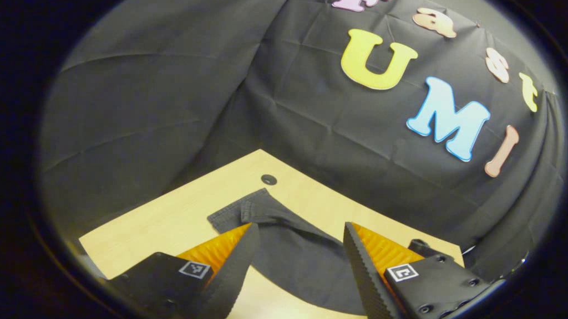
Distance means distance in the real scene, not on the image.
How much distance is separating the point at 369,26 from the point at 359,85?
0.330m

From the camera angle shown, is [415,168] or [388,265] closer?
[388,265]

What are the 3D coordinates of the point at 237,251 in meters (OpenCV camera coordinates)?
(-0.032, 0.069, 0.099)

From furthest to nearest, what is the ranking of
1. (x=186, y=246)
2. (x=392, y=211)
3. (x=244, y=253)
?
(x=392, y=211), (x=186, y=246), (x=244, y=253)

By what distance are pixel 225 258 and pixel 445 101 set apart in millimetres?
788

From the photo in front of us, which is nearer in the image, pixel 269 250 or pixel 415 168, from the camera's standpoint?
pixel 269 250

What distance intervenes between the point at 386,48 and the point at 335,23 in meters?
0.260

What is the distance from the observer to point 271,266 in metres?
0.335

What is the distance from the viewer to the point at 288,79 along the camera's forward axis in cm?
71.3

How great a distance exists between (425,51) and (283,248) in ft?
3.045

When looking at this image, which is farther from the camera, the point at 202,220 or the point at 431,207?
the point at 431,207

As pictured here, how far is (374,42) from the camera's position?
1.611 ft

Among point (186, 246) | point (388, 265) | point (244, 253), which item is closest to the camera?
point (388, 265)

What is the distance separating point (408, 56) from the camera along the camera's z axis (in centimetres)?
44.8

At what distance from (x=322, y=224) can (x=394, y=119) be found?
0.503 metres

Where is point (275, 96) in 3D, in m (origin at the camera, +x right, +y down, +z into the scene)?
(-0.041, -0.327, 0.767)

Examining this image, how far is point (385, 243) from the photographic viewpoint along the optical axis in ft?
0.301

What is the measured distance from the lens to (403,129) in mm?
546

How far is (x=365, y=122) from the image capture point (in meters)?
0.612

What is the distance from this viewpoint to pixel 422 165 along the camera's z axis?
0.539 meters

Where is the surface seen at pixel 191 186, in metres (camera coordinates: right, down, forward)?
(-0.280, 0.093, 0.477)

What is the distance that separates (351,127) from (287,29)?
2.044ft

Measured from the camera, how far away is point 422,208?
0.579 m
